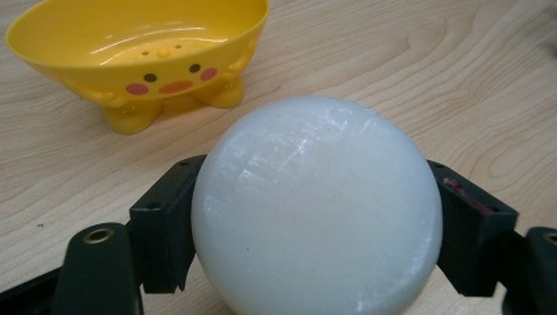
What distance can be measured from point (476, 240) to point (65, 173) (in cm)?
18.7

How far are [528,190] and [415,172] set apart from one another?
165 millimetres

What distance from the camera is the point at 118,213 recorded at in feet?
0.485

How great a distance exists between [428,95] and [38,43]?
0.247 m

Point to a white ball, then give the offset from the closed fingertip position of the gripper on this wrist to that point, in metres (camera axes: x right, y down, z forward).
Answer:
[315,202], offset (-0.001, 0.003, -0.045)

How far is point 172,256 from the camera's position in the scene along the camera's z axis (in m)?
0.068

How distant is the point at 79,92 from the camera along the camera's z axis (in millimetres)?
135

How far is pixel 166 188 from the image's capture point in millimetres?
74

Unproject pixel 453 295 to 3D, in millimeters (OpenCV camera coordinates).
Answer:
(88, 70, 143)

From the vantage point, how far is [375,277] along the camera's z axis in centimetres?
6.3

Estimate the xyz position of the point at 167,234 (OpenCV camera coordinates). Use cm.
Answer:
(-2.6, 1.8, 6.5)

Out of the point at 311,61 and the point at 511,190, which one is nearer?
the point at 511,190

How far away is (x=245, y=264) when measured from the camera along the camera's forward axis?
2.58 inches

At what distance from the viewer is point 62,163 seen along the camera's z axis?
0.521ft

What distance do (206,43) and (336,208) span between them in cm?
15.6

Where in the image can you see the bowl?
[141,55]

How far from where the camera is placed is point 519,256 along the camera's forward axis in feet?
0.206

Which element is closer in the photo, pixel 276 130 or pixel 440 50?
pixel 276 130
